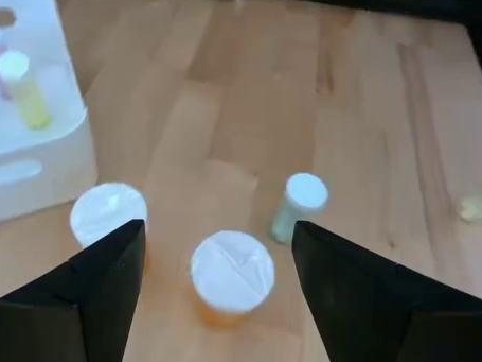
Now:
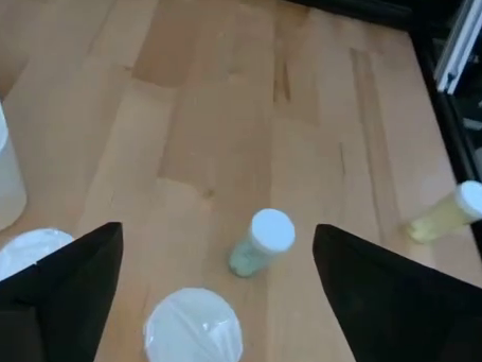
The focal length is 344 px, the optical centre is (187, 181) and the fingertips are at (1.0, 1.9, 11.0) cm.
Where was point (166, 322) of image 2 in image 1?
[209, 254]
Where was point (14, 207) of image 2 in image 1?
[88, 180]
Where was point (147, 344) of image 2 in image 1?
[192, 271]
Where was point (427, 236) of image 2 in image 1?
[478, 215]
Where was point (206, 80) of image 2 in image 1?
[252, 78]
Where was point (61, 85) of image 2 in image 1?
[128, 85]
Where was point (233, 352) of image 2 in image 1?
[265, 281]
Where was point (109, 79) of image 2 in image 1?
[166, 80]
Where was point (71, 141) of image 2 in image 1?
[134, 130]
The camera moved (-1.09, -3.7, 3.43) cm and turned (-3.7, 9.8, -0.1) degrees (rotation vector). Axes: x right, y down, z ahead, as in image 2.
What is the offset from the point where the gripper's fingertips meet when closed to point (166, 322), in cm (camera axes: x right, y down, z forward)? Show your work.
In image 1: (209, 254)
Lens distortion: small
Corrected for the turn = (209, 254) rotated by (3.7, -9.8, 0.1) degrees = (150, 231)
Shift in y = 231 − 322 = -91 px
Pixels from centre = 231 − 181 = 50 px
Depth = (focal length × move down − pixels from centre × move ahead) ÷ shift = (344 × (-3.7) − 50 × 3.43) ÷ (-91) = (-1272.8 − 171.5) ÷ (-91) = -1444.3 ÷ (-91) = 15.9 cm
Right of the camera = (x − centre x) × depth ÷ focal length = (166 − 187) × 15.9 ÷ 344 = -1.0 cm
Down from the camera = (y − centre y) × depth ÷ focal length = (322 − 181) × 15.9 ÷ 344 = 6.5 cm
From the fingertips = (right, down, depth) − fingertips = (-1.0, 6.5, 15.9) − (1.0, 1.9, 11.0) = (-2.0, 4.6, 4.9) cm
Would the fingertips close on that exact spot? no
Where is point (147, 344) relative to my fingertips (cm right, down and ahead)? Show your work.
In image 1: (192, 271)
Lens distortion: small
Corrected for the turn = (192, 271) rotated by (3.7, -9.8, 0.1) degrees = (133, 248)
Shift in y = 248 − 344 = -96 px
Pixels from centre = 248 − 181 = 67 px
Depth = (focal length × move down − pixels from centre × move ahead) ÷ shift = (344 × (-3.7) − 67 × 3.43) ÷ (-96) = (-1272.8 − 229.81) ÷ (-96) = -1502.61 ÷ (-96) = 15.7 cm
Right of the camera = (x − centre x) × depth ÷ focal length = (147 − 187) × 15.7 ÷ 344 = -1.8 cm
Down from the camera = (y − centre y) × depth ÷ focal length = (344 − 181) × 15.7 ÷ 344 = 7.4 cm
From the fingertips = (right, down, depth) − fingertips = (-1.8, 7.4, 15.7) − (1.0, 1.9, 11.0) = (-2.8, 5.5, 4.7) cm
Would the fingertips close on that exact spot? no
